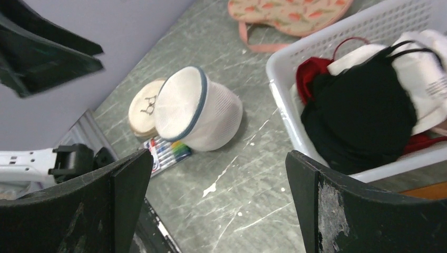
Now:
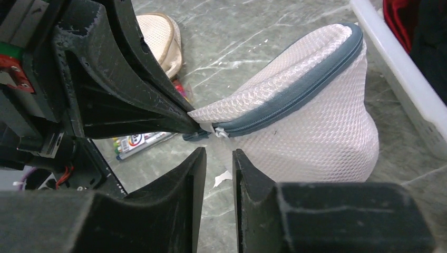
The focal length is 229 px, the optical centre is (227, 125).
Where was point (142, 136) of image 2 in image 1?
[158, 164]
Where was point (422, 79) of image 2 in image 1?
[297, 133]
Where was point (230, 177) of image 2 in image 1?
[212, 190]
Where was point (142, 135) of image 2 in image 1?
[158, 164]
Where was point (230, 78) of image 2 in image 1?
hidden
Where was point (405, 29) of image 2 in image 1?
[311, 95]
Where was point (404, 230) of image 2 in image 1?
on the gripper
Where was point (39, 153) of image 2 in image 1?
moved
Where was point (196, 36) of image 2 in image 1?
hidden
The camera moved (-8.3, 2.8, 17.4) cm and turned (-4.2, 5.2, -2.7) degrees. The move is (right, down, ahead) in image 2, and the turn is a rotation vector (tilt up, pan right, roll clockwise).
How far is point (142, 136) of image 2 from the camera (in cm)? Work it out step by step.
In image 1: (158, 164)
Lens distortion: small
With the camera's turn undone = (158, 164) rotated by (4.2, -5.2, 2.7) degrees = (134, 144)
Shift in x = 134 − 142 = -8 px, too small to triangulate
Depth ≈ 35.6 cm
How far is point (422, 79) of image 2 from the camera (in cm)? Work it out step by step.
In image 1: (297, 133)
Lens distortion: small
With the camera's turn undone = (297, 133) rotated by (4.2, -5.2, 2.7) degrees = (275, 119)
Shift in x = 275 − 422 = -147 px
Pixels from centre = 275 − 227 = 48 px
Depth = (focal length × move right − pixels from centre × move ahead) / shift = (229 × (-8.3) − 48 × 17.4) / (-147) = (-1900.7 − 835.2) / (-147) = -2735.9 / (-147) = 18.6 cm
